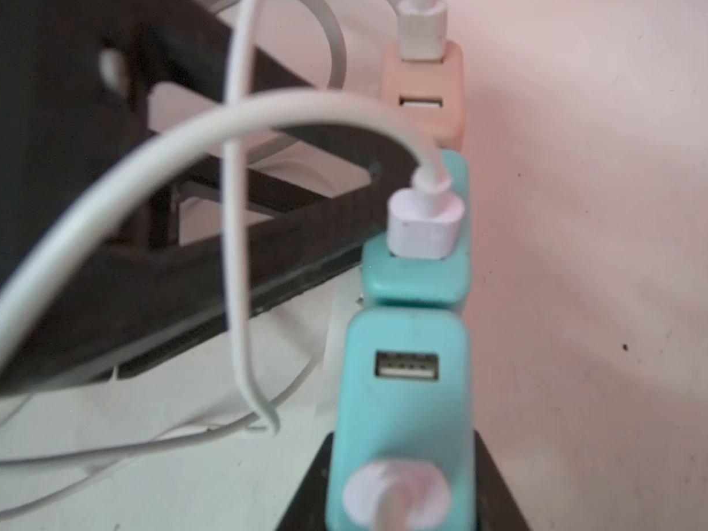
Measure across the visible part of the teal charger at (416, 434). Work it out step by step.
Physical size ≈ 2.5 cm
Edges: (337, 427), (473, 440)
Size in the image = sqrt((473 - 337)^2 + (440 - 427)^2) = 137 px
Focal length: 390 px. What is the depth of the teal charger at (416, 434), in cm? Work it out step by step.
Distance = focal length * physical size / size in the image = 390 * 2.5 / 137 = 7.1 cm
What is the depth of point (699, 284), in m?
0.149
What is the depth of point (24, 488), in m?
0.139
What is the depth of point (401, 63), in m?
0.124
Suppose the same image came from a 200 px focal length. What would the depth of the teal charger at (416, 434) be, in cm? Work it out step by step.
Distance = focal length * physical size / size in the image = 200 * 2.5 / 137 = 3.6 cm
